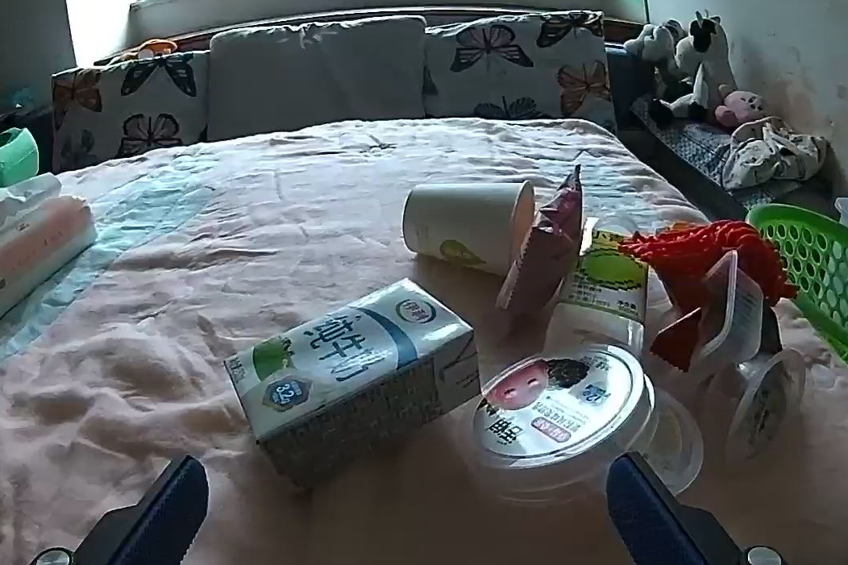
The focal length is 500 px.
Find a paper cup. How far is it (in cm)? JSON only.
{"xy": [465, 222], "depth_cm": 32.8}
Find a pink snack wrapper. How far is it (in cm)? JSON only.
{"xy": [550, 248], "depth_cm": 25.8}
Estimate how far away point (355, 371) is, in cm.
21.2
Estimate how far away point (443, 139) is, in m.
0.61
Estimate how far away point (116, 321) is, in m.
0.34
